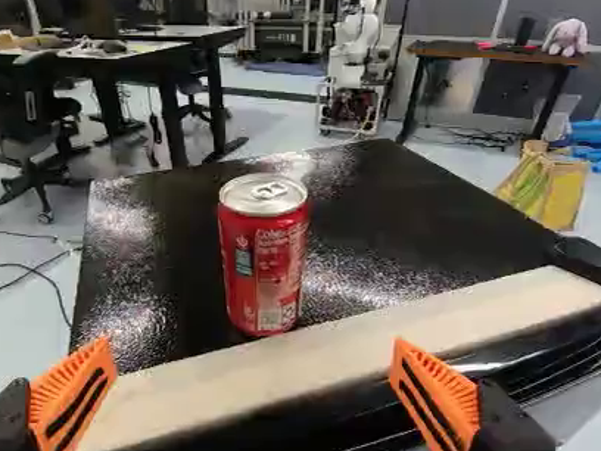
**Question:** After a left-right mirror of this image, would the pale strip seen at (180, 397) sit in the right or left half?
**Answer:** Right

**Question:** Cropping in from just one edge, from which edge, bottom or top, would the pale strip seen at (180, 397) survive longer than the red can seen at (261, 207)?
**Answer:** Top

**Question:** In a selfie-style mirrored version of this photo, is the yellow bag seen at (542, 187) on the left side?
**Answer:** Yes

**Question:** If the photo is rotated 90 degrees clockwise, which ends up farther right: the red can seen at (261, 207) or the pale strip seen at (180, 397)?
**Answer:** The red can

